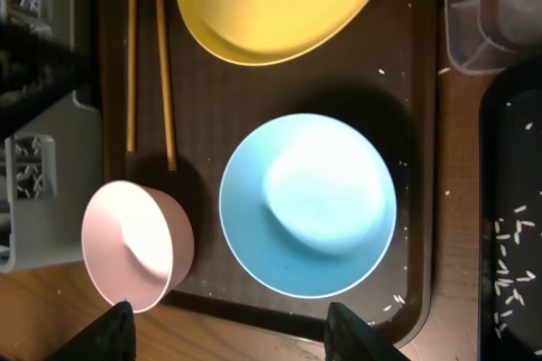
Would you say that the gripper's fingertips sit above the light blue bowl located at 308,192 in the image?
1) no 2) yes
1
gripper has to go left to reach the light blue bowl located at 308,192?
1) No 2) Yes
1
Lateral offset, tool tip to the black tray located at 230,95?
0.3 cm to the right
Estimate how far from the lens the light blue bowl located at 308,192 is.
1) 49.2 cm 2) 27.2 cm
2
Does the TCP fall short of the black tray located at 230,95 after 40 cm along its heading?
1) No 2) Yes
1
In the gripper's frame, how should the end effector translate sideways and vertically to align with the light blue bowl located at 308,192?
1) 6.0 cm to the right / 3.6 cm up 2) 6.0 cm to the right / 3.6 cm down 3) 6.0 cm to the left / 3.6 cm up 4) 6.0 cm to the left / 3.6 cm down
2
